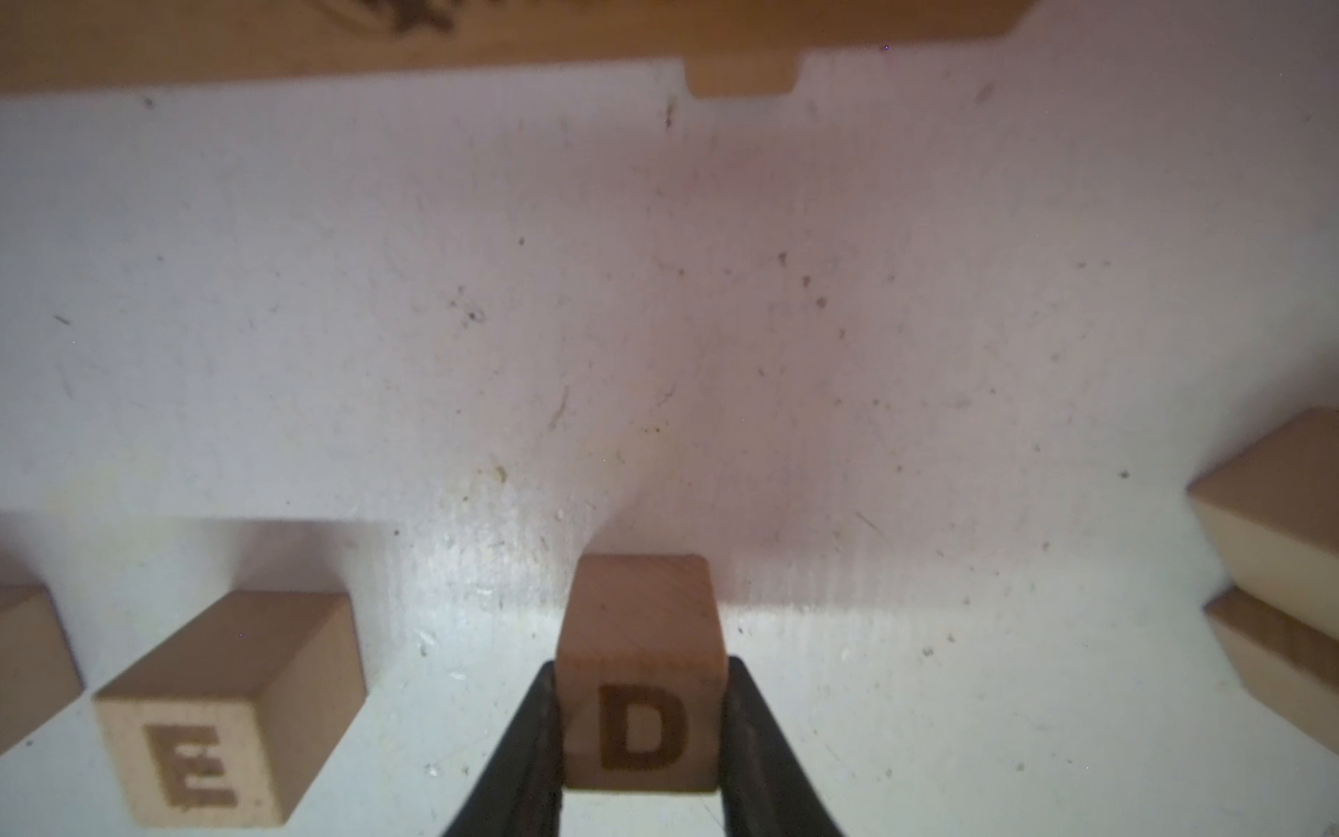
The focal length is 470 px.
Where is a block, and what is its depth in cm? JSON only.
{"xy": [639, 667], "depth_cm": 8.1}
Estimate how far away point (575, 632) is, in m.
0.086
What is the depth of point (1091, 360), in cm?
9.7
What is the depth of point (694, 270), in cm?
9.3
